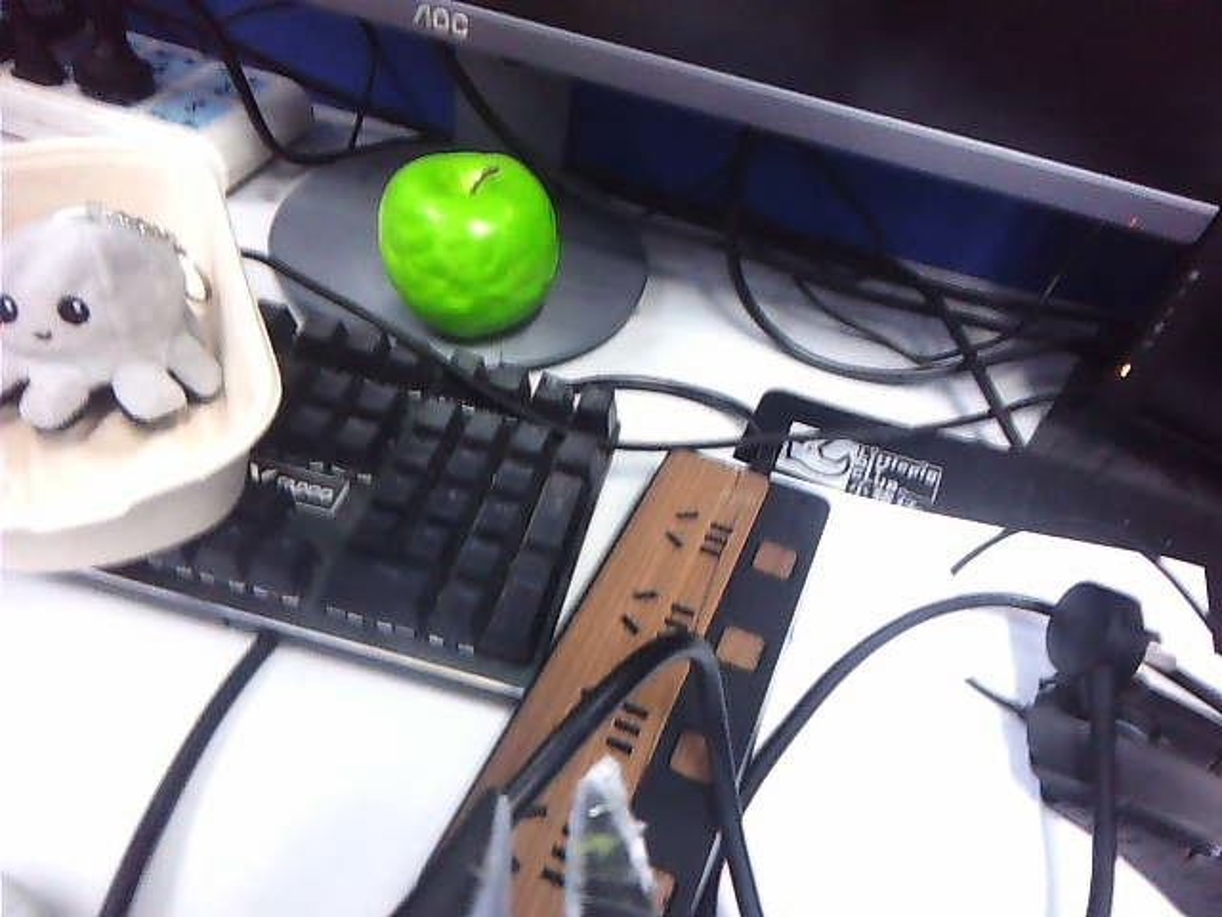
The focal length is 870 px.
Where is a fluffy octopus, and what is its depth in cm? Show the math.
Pixel: (100, 314)
Opposite edges: (96, 206), (112, 395)
Apparent size = sqrt((112 - 96)^2 + (395 - 206)^2) = 190 px
True size: about 6.3 cm
Depth = focal length * true size / apparent size = 870 * 6.3 / 190 = 28.8 cm
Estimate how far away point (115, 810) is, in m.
0.262
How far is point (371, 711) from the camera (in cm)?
29.5
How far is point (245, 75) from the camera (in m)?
0.517
